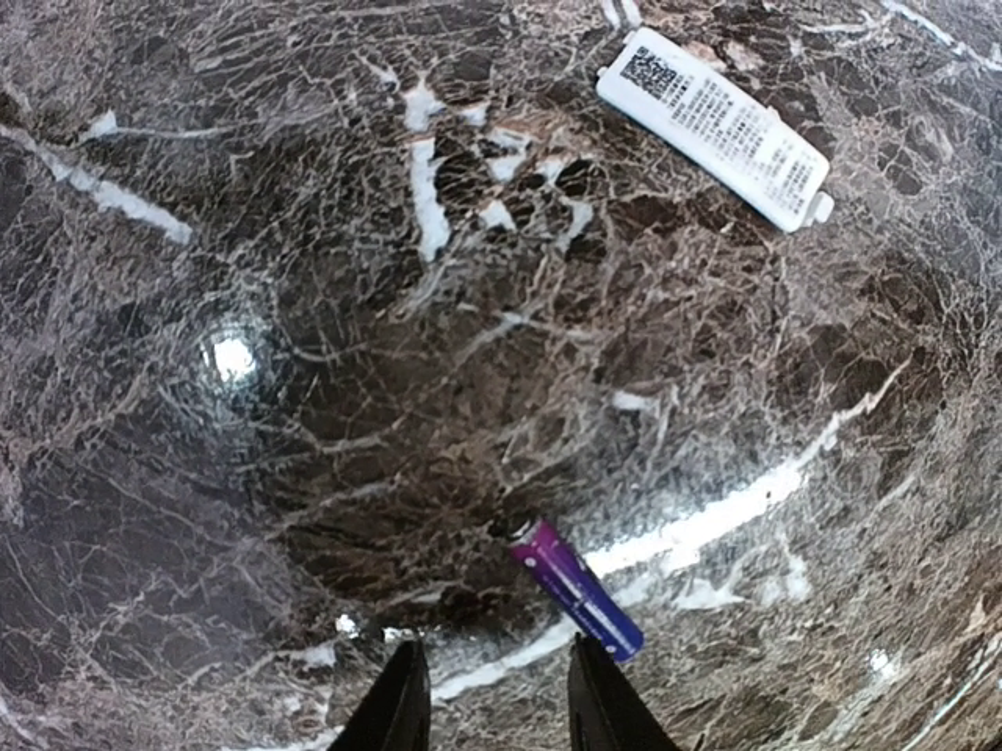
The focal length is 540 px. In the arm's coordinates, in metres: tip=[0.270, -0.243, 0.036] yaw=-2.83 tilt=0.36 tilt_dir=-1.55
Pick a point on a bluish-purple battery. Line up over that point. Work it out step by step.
Bluish-purple battery: pixel (576, 590)
Going straight down, the gripper lands at: (488, 605)
Gap right in the picture ≈ 0.018 m
Gap up in the picture ≈ 0.007 m
Picture right, in the arm's axes = (cos(yaw), sin(yaw)) = (cos(-2.83), sin(-2.83)) = (-0.952, -0.307)
Picture up, in the arm's axes = (-sin(yaw), cos(yaw)) = (0.307, -0.952)
Move = gap right × picture right + gap up × picture up = 0.018 × (-0.952, -0.307) + 0.007 × (0.307, -0.952) = (-0.015, -0.012) m
Goal = tip + move = (0.270, -0.243) + (-0.015, -0.012) = (0.255, -0.255) m
Length of the move = √((-0.015)² + (-0.012)²) = 0.019 m
Already lined up (within 0.02 m)? 0.019 < 0.02, so yes
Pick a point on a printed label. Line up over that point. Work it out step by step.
Printed label: pixel (713, 125)
Going straight down, the gripper lands at: (488, 605)
Gap right in the picture ≈ 0.053 m
Gap up in the picture ≈ 0.108 m
Picture right, in the arm's axes = (cos(yaw), sin(yaw)) = (cos(-2.83), sin(-2.83)) = (-0.952, -0.307)
Picture up, in the arm's axes = (-sin(yaw), cos(yaw)) = (0.307, -0.952)
Move = gap right × picture right + gap up × picture up = 0.053 × (-0.952, -0.307) + 0.108 × (0.307, -0.952) = (-0.017, -0.119) m
Goal = tip + move = (0.270, -0.243) + (-0.017, -0.119) = (0.253, -0.362) m
Length of the move = √((-0.017)² + (-0.119)²) = 0.120 m
Already lined up (within 0.02 m)? 0.120 ≥ 0.02, so no
